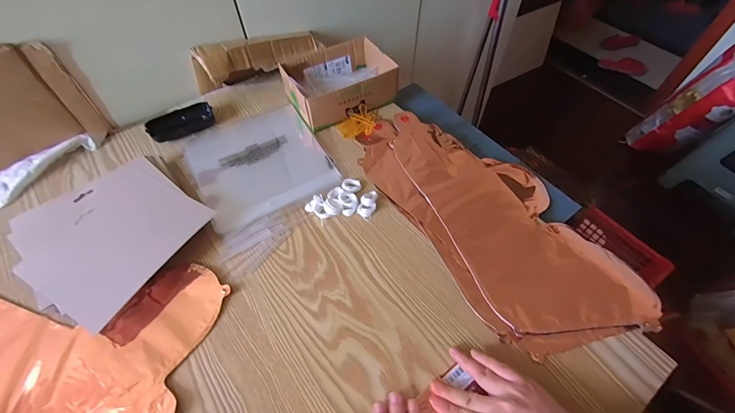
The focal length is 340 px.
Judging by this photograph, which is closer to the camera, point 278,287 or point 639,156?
point 278,287

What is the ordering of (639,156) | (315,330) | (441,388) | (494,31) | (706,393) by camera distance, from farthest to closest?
(639,156)
(494,31)
(706,393)
(315,330)
(441,388)

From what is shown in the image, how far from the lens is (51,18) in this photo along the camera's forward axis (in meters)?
0.538

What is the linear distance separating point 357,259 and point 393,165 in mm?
175

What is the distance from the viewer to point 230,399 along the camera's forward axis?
37.3cm

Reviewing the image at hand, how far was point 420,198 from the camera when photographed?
1.702 ft

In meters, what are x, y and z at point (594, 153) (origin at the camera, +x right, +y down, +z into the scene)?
(1.181, -0.276, 1.765)

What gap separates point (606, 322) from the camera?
419mm

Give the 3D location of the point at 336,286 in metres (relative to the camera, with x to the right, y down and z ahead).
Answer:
(-0.040, 0.105, 0.443)

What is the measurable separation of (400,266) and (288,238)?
16.3cm

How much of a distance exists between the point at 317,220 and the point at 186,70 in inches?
17.93

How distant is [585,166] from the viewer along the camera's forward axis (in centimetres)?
181.9

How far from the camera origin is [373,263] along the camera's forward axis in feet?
1.519

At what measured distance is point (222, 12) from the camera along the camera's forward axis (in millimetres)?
675

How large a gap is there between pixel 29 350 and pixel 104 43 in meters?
0.501

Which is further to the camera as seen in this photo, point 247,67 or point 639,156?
point 639,156

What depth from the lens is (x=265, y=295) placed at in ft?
1.438

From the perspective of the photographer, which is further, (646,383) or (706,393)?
(706,393)

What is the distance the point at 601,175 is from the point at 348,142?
5.761 feet

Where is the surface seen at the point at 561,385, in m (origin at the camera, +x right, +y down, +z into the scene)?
(0.216, 0.199, 0.378)

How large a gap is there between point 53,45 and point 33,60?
0.111 feet

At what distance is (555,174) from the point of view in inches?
75.62

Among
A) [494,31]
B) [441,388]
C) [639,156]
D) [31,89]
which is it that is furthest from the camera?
[639,156]
